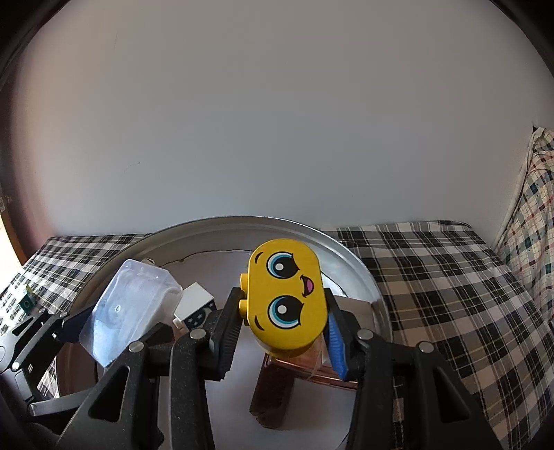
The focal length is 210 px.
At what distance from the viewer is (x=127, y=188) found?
1.041 feet

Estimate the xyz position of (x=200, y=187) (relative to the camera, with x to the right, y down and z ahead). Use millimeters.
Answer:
(-124, -80, 316)

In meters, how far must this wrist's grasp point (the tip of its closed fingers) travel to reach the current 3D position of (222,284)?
0.121

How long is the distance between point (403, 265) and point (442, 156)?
0.677ft

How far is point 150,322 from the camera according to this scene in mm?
101

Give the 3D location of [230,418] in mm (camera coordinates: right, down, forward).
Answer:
(-34, 127, 107)

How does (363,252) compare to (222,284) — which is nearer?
(222,284)

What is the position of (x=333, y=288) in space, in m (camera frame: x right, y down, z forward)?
(0.055, 0.050, 0.204)

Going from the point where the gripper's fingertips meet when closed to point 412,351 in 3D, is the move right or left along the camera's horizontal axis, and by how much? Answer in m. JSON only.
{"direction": "right", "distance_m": 0.054}

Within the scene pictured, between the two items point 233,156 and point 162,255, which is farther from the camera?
point 233,156

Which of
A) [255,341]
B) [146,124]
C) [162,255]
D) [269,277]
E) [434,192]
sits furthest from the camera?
[434,192]

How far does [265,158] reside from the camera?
0.950 ft

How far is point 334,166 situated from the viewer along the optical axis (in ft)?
0.953

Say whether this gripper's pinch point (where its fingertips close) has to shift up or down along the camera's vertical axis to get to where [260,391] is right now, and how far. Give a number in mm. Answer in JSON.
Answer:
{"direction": "down", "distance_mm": 65}

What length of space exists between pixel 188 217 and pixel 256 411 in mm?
316

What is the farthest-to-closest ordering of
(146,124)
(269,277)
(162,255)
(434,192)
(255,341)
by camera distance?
(434,192) > (146,124) > (162,255) > (255,341) > (269,277)

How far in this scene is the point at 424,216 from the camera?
324mm

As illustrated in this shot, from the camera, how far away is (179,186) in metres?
0.316

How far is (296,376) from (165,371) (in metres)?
0.090

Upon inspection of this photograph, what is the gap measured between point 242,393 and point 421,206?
37.9 centimetres

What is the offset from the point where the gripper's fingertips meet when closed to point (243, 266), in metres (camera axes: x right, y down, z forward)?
(-0.043, -0.003, 0.122)

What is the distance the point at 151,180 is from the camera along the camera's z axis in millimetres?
310

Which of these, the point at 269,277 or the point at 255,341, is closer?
the point at 269,277

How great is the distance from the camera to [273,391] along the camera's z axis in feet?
0.376

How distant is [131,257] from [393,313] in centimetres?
28.9

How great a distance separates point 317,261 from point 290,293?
0.024 meters

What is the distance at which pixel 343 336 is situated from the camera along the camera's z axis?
76mm
